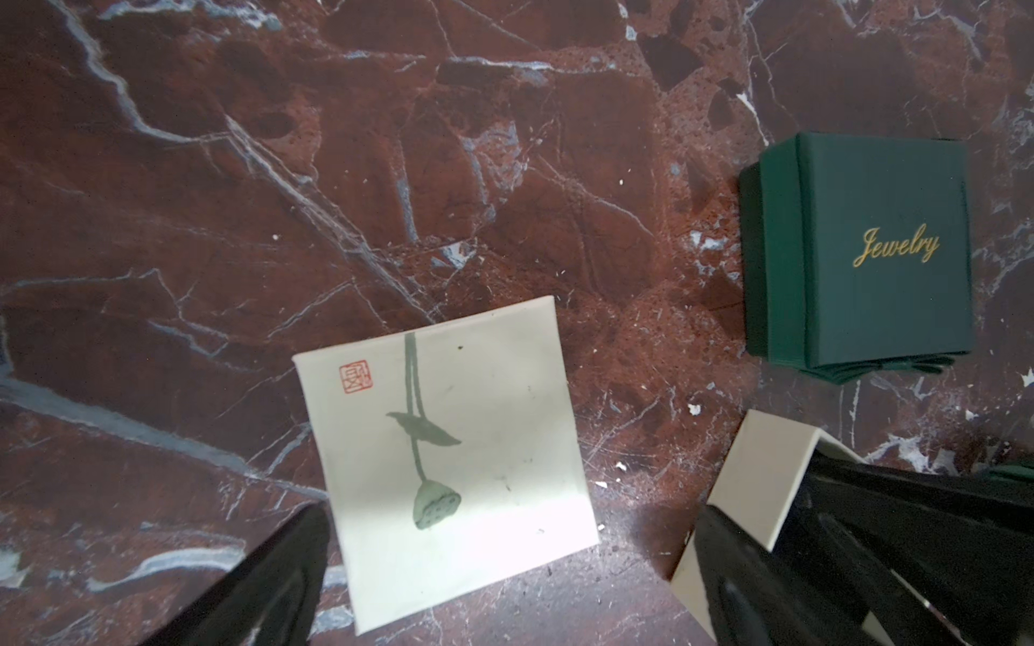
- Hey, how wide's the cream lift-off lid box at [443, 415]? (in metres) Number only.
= 0.084
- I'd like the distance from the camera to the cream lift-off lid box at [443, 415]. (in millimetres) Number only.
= 122
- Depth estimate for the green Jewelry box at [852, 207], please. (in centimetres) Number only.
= 14.0
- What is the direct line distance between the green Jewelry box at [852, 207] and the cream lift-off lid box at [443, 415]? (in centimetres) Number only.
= 17.1
